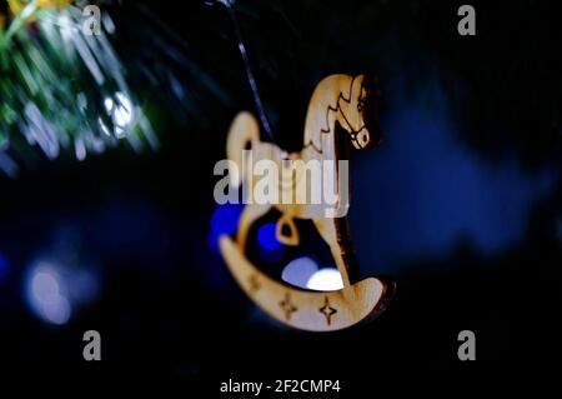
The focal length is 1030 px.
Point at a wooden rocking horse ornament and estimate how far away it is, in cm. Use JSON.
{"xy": [332, 230], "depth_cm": 31.0}
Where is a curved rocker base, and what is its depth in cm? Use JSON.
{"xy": [305, 299], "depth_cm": 31.8}
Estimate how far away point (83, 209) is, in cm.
40.1
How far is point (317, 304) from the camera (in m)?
0.313
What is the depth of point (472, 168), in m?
0.332
